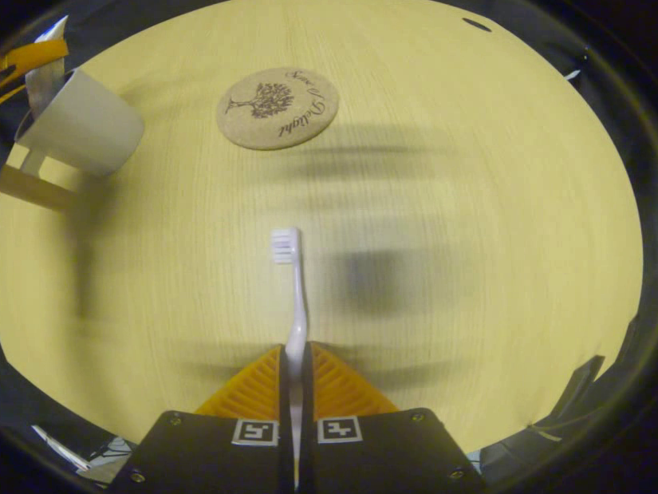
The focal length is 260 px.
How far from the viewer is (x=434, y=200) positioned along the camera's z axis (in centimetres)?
15.3

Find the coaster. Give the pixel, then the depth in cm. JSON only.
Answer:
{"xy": [277, 108], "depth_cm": 16.0}

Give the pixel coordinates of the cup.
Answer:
[80,132]

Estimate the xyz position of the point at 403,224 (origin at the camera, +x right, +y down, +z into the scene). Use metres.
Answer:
(0.046, -0.015, 0.152)

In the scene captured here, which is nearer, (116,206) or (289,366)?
(289,366)

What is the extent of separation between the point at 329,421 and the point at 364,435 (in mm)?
14

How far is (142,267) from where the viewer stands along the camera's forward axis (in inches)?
5.93

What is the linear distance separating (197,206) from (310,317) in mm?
112

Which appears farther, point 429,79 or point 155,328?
point 429,79

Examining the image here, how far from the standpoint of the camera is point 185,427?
5.5cm

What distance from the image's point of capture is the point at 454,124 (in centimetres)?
16.0

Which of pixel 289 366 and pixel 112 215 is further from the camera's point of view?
pixel 112 215

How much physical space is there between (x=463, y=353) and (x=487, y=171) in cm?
14.4

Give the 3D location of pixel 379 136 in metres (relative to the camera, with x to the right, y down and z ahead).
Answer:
(0.037, -0.085, 0.159)

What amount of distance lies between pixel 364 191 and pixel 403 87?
0.12 metres

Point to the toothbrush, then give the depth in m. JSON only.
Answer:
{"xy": [299, 330], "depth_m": 0.142}

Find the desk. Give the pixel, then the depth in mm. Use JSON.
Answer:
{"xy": [462, 217], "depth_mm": 152}

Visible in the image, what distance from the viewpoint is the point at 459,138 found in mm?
159

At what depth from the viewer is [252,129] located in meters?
0.16

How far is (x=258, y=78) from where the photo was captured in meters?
0.17

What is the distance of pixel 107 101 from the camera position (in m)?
0.11
